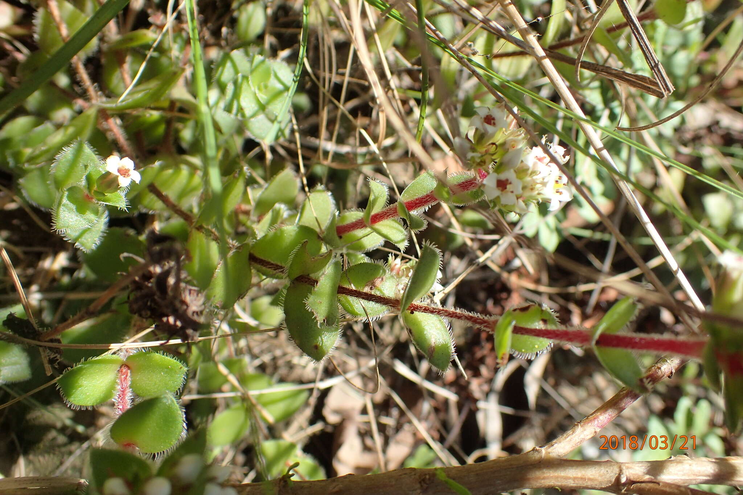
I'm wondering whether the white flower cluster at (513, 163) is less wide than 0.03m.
yes

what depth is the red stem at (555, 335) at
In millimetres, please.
118mm

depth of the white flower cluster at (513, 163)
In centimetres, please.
12.0cm

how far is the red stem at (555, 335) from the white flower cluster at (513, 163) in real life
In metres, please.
0.030m

